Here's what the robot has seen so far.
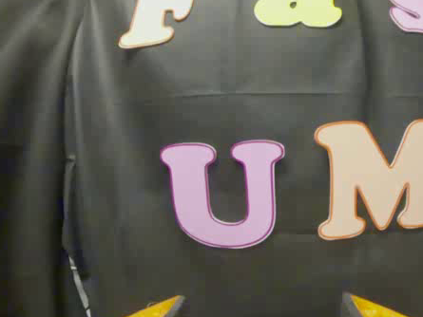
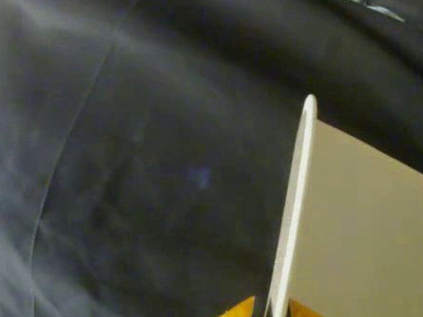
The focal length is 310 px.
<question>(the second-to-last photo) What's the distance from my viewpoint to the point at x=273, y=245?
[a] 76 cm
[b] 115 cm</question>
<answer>[a]</answer>
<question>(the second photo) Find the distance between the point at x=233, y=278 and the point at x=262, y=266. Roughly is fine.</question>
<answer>5 cm</answer>
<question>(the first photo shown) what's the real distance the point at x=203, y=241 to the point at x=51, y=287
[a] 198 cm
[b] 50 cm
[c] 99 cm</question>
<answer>[b]</answer>
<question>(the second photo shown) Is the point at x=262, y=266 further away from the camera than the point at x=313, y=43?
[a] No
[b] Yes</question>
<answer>[a]</answer>
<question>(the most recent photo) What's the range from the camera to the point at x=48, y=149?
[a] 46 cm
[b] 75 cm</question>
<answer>[a]</answer>
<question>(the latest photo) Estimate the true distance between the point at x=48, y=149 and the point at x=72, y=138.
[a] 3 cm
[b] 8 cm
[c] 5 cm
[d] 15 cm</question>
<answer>[c]</answer>
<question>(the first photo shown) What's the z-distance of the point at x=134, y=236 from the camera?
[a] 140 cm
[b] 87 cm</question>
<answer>[b]</answer>
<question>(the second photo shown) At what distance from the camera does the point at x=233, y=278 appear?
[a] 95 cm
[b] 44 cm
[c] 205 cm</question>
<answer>[b]</answer>
